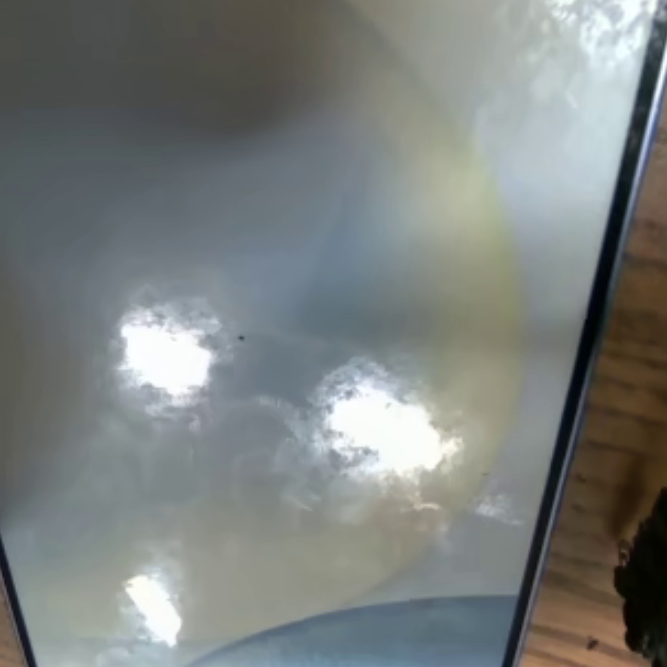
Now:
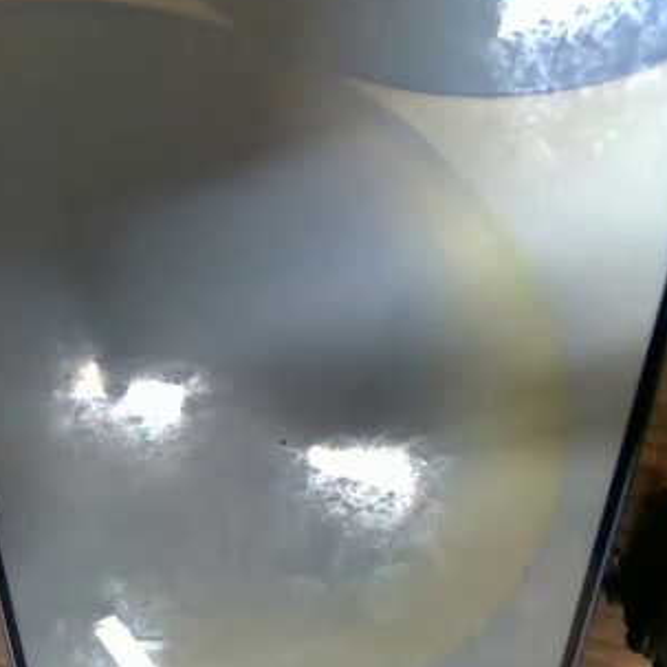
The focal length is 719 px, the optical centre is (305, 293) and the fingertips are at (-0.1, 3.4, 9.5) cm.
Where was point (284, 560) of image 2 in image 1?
[257, 467]
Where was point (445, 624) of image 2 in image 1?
[412, 531]
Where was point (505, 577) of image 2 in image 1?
[466, 484]
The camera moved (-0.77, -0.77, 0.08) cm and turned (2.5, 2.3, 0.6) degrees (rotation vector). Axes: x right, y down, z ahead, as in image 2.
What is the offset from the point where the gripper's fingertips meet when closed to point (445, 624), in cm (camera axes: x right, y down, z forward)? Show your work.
In image 1: (412, 531)
Lens distortion: small
Without the rotation = (412, 531) rotated by (-2.5, -2.3, -0.6) degrees = (387, 564)
Parallax in y = 564 - 624 = -60 px
Pixels from centre = 564 - 293 = 271 px
Depth = (focal length * move down - pixels from centre * move ahead) / parallax = (719 * (-0.77) - 271 * 0.08) / (-60) = (-553.63 - 21.68) / (-60) = -575.31 / (-60) = 9.6 cm
Right of the camera = (x - centre x) * depth / focal length = (445 - 305) * 9.6 / 719 = 1.9 cm
Down from the camera = (y - centre y) * depth / focal length = (624 - 293) * 9.6 / 719 = 4.4 cm
From the fingertips = (right, down, depth) - fingertips = (1.9, 4.4, 9.6) - (-0.1, 3.4, 9.5) = (2.0, 1.0, 0.1) cm
Is that point where the fingertips would close? yes
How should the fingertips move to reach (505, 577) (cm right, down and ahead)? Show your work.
In image 1: (466, 484)
Lens distortion: small
Without the rotation = (466, 484) rotated by (-2.5, -2.3, -0.6) degrees = (440, 515)
Parallax in x = 440 - 505 = -65 px
Pixels from centre = 440 - 305 = 135 px
Depth = (focal length * move right - pixels from centre * move ahead) / parallax = (719 * (-0.77) - 135 * 0.08) / (-65) = (-553.63 - 10.8) / (-65) = -564.43 / (-65) = 8.7 cm
Right of the camera = (x - centre x) * depth / focal length = (505 - 305) * 8.7 / 719 = 2.4 cm
Down from the camera = (y - centre y) * depth / focal length = (577 - 293) * 8.7 / 719 = 3.4 cm
From the fingertips = (right, down, depth) - fingertips = (2.4, 3.4, 8.7) - (-0.1, 3.4, 9.5) = (2.5, 0.0, -0.8) cm
Is that point where the fingertips would close? maybe
